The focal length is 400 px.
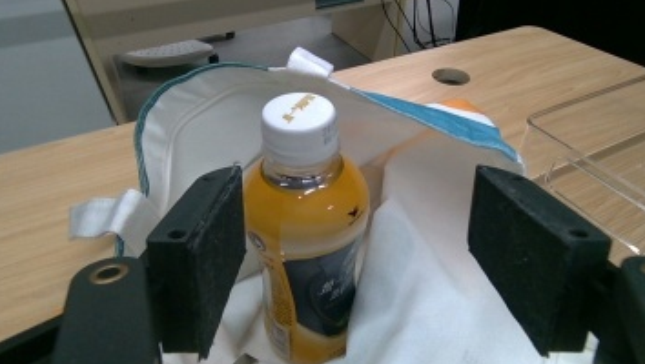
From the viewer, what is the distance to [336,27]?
2138 millimetres

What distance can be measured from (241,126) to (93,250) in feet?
0.553

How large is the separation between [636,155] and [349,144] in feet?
1.009

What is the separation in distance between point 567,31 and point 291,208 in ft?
5.279

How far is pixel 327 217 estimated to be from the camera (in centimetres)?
16.3

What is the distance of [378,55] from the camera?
73.84 inches

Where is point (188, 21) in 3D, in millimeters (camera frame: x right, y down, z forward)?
(-457, -550, 1321)

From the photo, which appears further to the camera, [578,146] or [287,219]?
[578,146]

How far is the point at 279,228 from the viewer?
163mm

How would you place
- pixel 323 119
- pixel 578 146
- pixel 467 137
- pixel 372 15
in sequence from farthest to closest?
pixel 372 15 → pixel 578 146 → pixel 467 137 → pixel 323 119

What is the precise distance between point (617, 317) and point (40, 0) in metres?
1.421

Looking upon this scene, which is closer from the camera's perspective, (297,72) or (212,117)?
(297,72)

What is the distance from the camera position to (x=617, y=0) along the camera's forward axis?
4.015 feet

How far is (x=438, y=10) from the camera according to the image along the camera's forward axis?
184.8 centimetres

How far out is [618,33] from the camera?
124.9cm

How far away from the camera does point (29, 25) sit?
1099 mm

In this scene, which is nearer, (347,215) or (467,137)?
(347,215)

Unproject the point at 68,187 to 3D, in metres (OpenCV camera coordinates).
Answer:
(-0.242, 0.006, 0.371)

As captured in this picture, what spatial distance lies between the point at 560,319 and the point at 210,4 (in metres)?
1.464

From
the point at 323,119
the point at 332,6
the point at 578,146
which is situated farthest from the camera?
the point at 332,6

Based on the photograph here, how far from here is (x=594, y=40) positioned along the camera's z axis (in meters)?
1.321

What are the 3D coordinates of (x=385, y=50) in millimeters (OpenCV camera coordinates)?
(291, -613, 1819)

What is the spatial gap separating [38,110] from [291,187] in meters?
1.429
